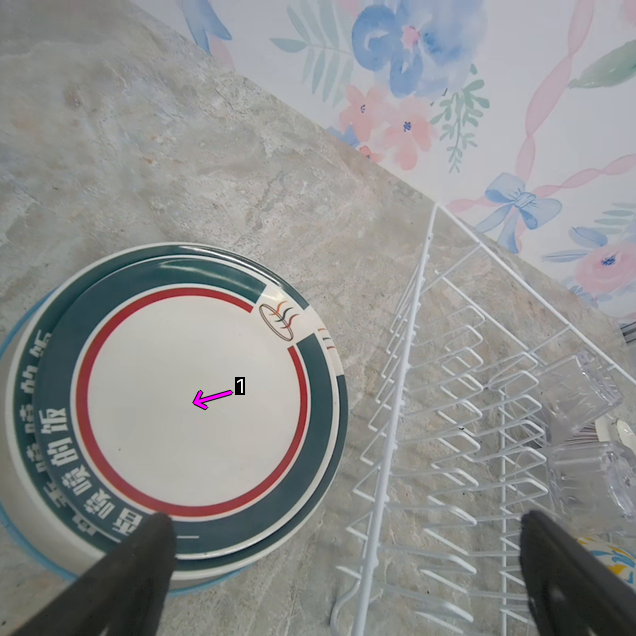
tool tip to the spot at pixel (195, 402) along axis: 14.2 cm
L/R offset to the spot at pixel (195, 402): Left 10.5 cm
